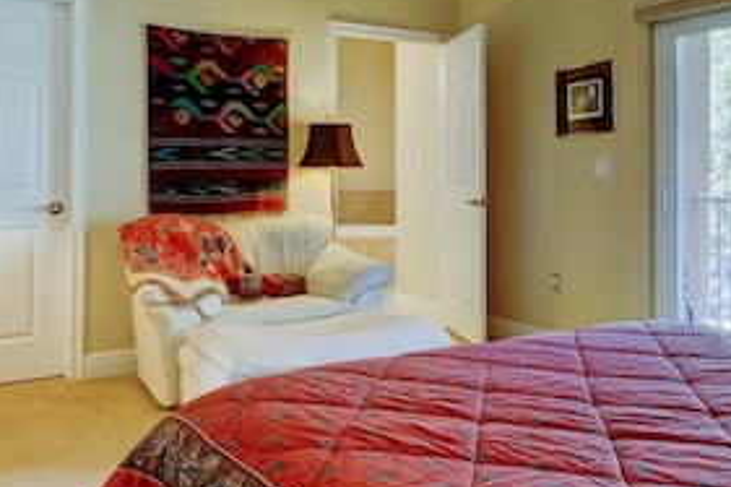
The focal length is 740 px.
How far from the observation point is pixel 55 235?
4254 millimetres

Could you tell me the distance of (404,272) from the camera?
5941 millimetres

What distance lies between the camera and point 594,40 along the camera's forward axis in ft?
13.0

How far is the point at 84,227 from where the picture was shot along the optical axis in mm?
4202

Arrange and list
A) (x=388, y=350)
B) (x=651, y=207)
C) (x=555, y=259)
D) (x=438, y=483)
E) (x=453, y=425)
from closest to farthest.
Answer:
(x=438, y=483)
(x=453, y=425)
(x=388, y=350)
(x=651, y=207)
(x=555, y=259)

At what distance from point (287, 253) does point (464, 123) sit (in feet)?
4.52

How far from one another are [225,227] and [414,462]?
10.5 ft

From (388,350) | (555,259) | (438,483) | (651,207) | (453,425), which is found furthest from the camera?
(555,259)

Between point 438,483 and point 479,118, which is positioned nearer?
point 438,483

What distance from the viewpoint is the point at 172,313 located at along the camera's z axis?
3520 millimetres

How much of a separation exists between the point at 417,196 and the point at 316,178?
121 centimetres

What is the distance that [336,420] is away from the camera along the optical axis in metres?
1.32

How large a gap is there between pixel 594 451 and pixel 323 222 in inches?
128

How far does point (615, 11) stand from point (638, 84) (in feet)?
1.48

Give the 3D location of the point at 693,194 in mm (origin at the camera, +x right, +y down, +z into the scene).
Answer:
(1765, -259, 3774)

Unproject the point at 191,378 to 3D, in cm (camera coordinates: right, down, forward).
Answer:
(-69, 54, 338)

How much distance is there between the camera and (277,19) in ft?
14.8

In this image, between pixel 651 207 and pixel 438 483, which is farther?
pixel 651 207

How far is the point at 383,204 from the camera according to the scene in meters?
7.49

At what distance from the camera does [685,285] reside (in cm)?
377

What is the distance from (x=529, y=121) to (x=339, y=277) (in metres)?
1.62

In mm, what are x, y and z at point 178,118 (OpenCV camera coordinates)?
(-1003, -711, 4284)

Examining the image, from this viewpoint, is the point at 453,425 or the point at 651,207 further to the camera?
the point at 651,207
